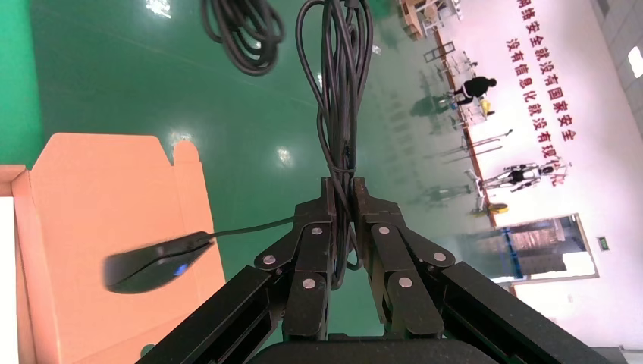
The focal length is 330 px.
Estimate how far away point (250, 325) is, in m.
0.087
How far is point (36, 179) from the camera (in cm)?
38.0
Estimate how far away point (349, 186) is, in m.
0.147
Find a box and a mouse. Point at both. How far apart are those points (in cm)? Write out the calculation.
Box: pixel (105, 200), depth ≈ 42.7 cm
Mouse: pixel (139, 269), depth ≈ 44.2 cm
Gap in the image plane ≈ 10.0 cm
Depth gap = 44.2 − 42.7 = 1.5 cm
Straight-line distance = √(gap in the image plane² + depth gap²) = √(10.0² + 1.5²) = 10.1 cm
